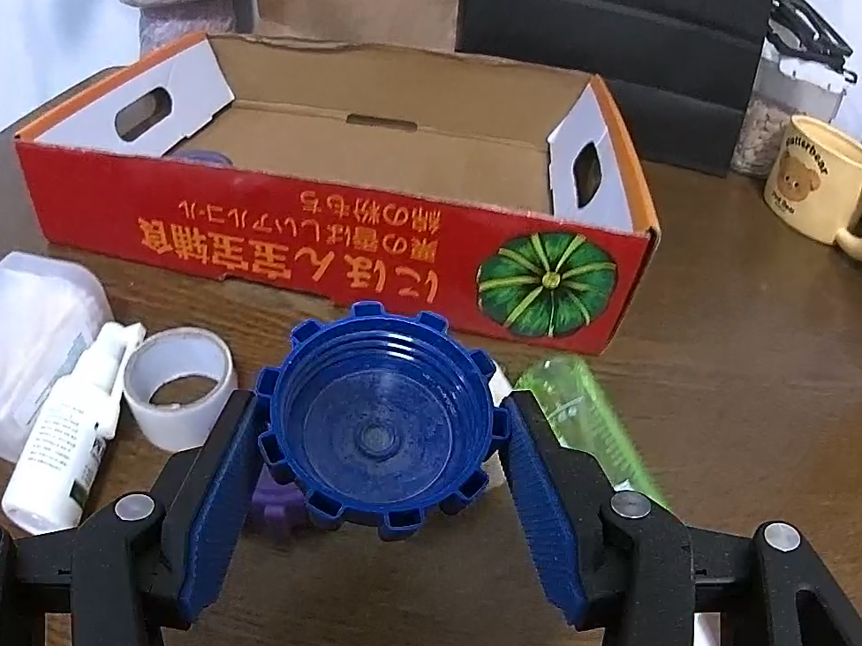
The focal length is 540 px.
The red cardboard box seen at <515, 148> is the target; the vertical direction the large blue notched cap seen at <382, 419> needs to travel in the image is up.
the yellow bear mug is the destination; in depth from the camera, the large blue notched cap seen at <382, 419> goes farther
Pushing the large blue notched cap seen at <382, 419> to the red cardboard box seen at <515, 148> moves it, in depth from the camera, farther
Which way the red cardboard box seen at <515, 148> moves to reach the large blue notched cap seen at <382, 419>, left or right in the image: left.
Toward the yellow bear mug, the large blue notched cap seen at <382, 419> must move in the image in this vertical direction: up.
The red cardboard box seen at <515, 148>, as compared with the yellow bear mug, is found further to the left in the image.
